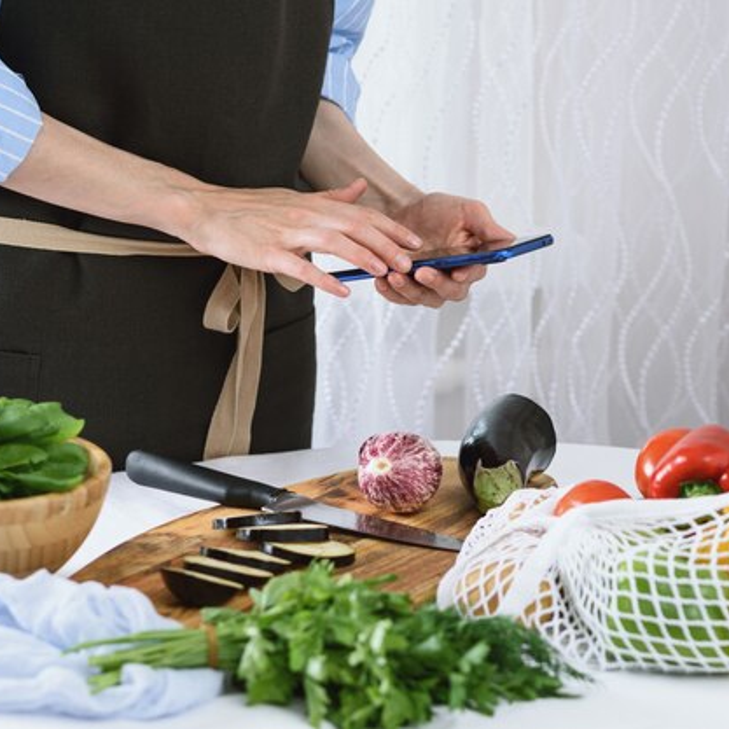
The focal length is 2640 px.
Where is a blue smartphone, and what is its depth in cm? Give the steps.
Pixel: (460, 256)
Opposite edges: (333, 275), (553, 242)
Size in pixels = sqrt((553 - 333)^2 + (275 - 242)^2) = 222 px
Actual size: about 16.6 cm
Depth = focal length * actual size / size in pixels = 2640 * 16.6 / 222 = 197.4 cm
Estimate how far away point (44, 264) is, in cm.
209.0
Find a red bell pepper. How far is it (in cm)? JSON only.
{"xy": [701, 464], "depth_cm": 175.8}
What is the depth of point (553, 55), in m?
2.778
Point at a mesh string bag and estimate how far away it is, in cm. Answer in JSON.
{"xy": [682, 581], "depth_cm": 159.1}
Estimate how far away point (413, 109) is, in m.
2.732
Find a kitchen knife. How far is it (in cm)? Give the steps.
Pixel: (271, 500)
Opposite edges: (124, 462), (460, 546)
Size in pixels = sqrt((460 - 124)^2 + (546 - 462)^2) = 346 px
Actual size: about 24.6 cm
Depth = focal length * actual size / size in pixels = 2640 * 24.6 / 346 = 187.7 cm
